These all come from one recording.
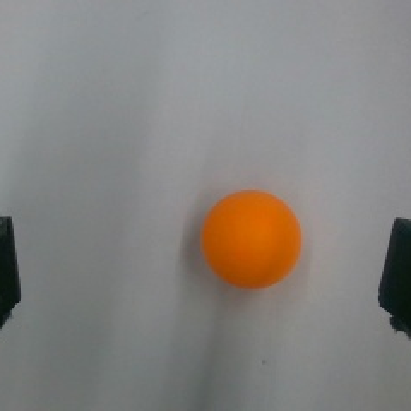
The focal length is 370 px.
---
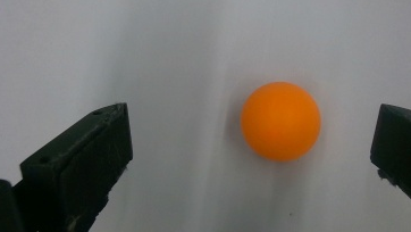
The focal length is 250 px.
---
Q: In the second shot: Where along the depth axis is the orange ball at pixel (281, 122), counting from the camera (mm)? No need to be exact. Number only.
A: 113
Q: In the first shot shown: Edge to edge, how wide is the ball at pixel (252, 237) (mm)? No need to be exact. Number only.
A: 40
